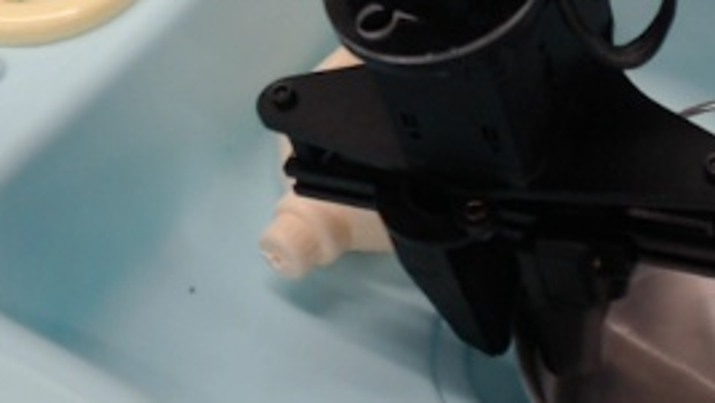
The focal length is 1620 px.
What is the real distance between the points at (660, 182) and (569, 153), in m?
0.019
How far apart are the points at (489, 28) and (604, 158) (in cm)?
4.7
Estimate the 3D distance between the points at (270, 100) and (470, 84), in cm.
6.4
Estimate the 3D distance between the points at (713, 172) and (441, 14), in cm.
6.2
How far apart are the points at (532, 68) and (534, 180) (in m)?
0.024
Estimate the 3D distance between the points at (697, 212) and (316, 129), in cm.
7.7
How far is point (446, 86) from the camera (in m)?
0.286
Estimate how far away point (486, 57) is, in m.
0.270
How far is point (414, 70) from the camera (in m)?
0.270
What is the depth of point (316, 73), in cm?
33.4
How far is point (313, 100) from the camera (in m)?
0.329
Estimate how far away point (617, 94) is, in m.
0.310
